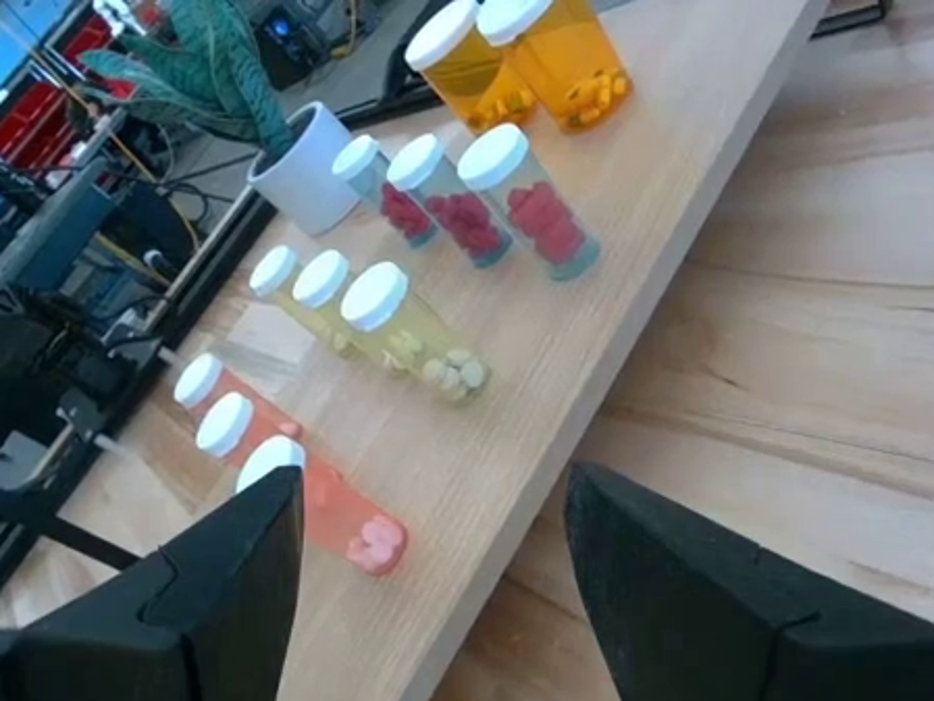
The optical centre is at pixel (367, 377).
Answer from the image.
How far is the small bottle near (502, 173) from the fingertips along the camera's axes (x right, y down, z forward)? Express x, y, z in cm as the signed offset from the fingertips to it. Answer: [3.6, -9.3, 13.3]
